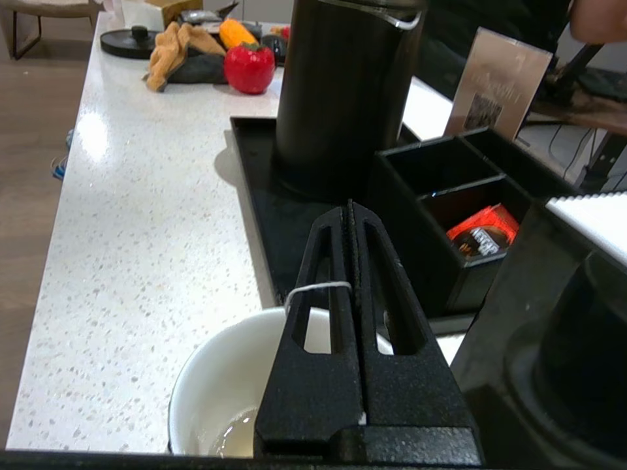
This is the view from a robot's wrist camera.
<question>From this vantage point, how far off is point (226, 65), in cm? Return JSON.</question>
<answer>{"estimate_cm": 65.6}</answer>
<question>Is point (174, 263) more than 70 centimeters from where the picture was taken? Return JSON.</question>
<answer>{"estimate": false}</answer>
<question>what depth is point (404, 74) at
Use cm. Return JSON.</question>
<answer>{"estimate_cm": 36.5}</answer>
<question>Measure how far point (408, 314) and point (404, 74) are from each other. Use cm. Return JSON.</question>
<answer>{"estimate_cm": 32.5}</answer>
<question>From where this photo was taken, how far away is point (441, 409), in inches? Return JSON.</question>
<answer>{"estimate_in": 2.7}</answer>
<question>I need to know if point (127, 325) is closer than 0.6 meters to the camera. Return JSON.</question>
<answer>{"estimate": true}</answer>
